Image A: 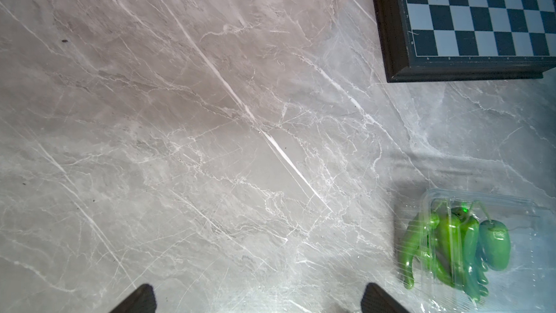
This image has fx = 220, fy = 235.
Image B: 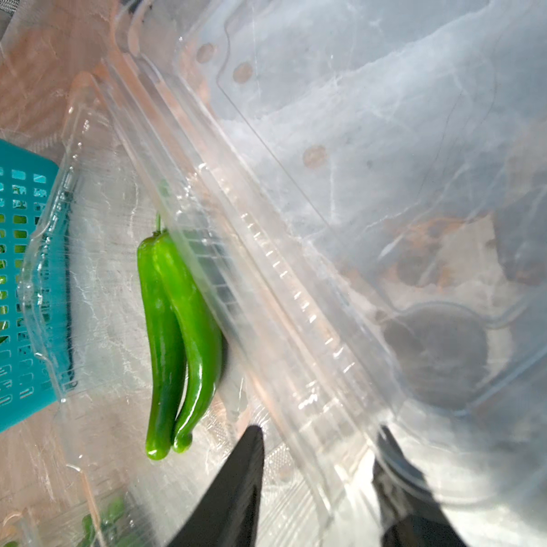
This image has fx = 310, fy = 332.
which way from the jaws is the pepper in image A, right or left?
right
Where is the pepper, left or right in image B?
left
